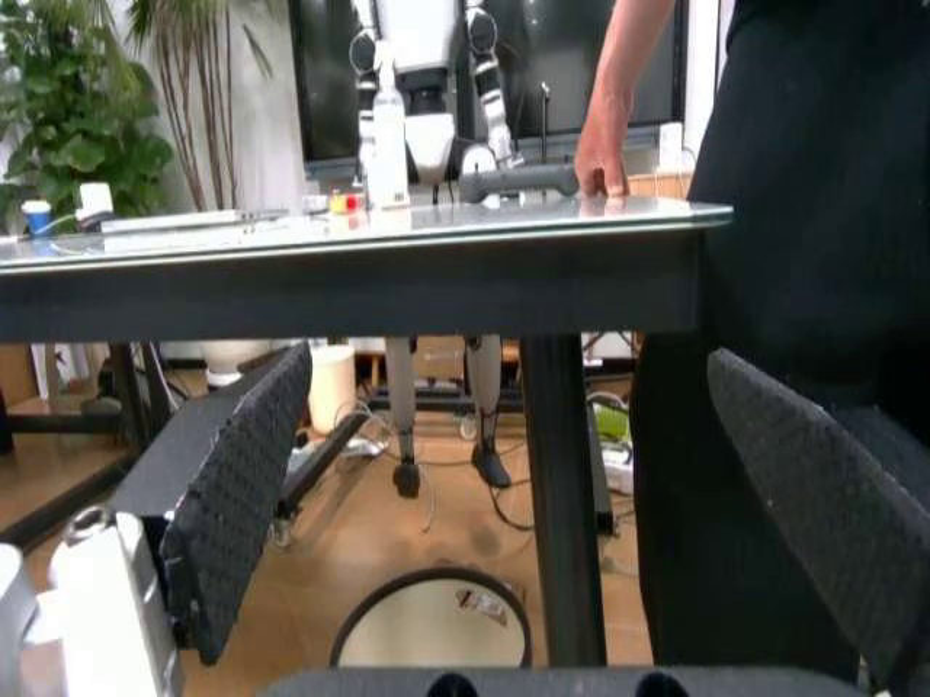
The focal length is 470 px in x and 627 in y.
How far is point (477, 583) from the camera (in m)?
0.617
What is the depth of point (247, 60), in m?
2.669
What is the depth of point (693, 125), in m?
2.167
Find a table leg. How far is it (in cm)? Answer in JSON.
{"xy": [550, 359], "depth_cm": 30.0}
